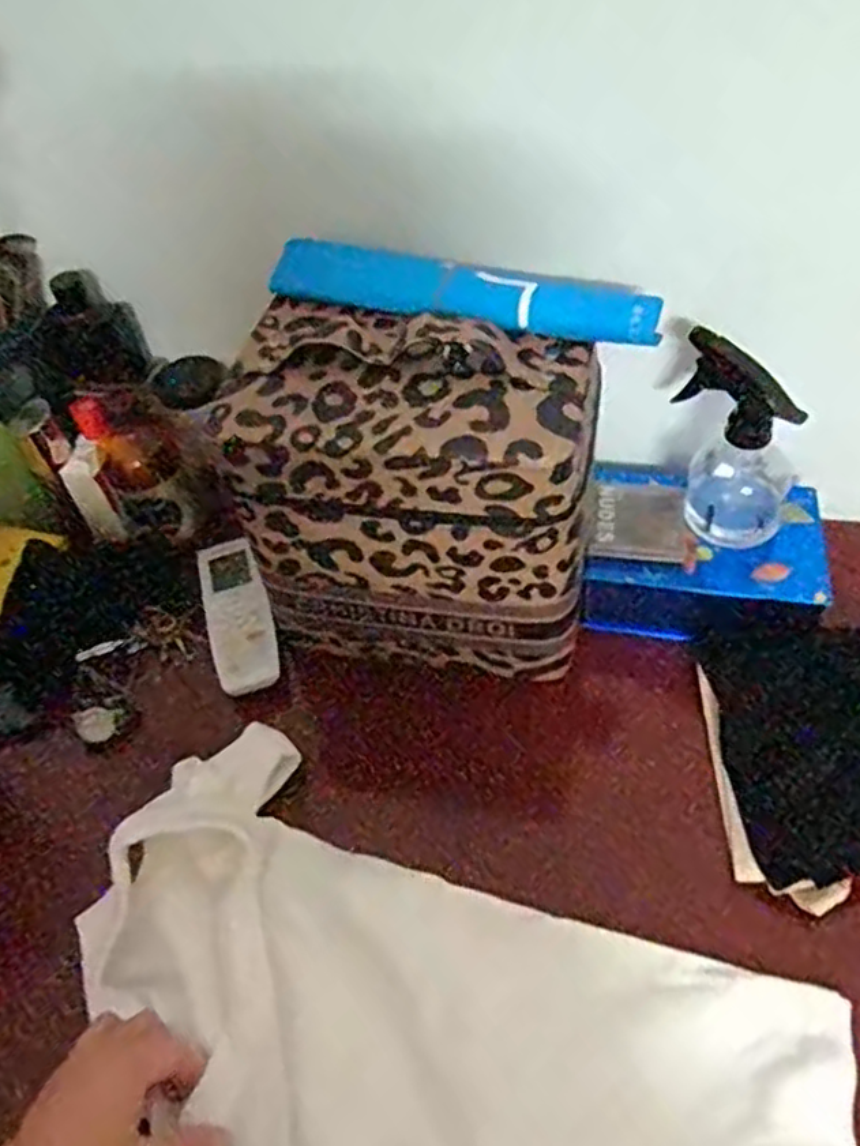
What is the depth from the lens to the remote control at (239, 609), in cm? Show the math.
Edge pixels: (223, 543), (253, 694)
True span across the line of sight ≈ 12.7 cm
Apparent span = √((253 - 223)² + (694 - 543)²) = 154 px
Focal length ≈ 860 px
Depth = focal length · true span / apparent span = 860 · 12.7 / 154 = 70.9 cm
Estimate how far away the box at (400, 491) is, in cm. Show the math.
Edge pixels: (202, 432), (596, 432)
True span across the line of sight ≈ 28.3 cm
Apparent span = 596 - 202 = 394 px
Depth = focal length · true span / apparent span = 860 · 28.3 / 394 = 61.8 cm
